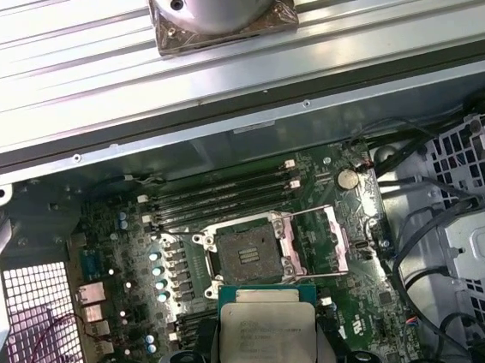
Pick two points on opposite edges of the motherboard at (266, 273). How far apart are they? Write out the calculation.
Real span ≈ 29.5 cm
Opposite edges: (81, 308), (385, 252)
Span in pixels = √((385 - 81)² + (308 - 252)²) = 309 px
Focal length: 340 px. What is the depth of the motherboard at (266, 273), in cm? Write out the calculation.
Distance from the camera = focal length · real span / span in pixels = 340 · 29.5 / 309 = 32.5 cm
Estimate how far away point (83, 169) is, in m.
0.25
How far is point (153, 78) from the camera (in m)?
0.38
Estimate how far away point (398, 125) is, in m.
0.34
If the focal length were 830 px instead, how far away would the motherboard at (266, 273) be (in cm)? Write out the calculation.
Distance from the camera = focal length · real span / span in pixels = 830 · 29.5 / 309 = 79.2 cm
